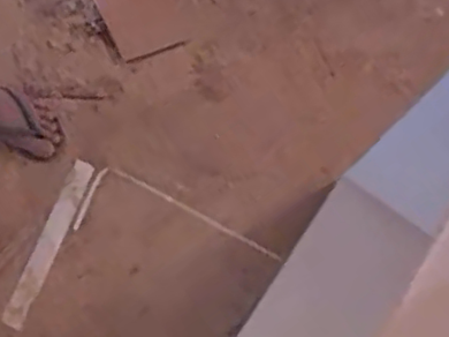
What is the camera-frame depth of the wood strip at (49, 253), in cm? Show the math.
Edge pixels: (87, 162), (9, 326)
Actual span across the line of sight: about 32.8 cm
Apparent span = sqrt((87 - 9)^2 + (326 - 162)^2) = 182 px
Focal length: about 700 px
Distance from the camera = focal length * actual span / apparent span = 700 * 32.8 / 182 = 126.2 cm
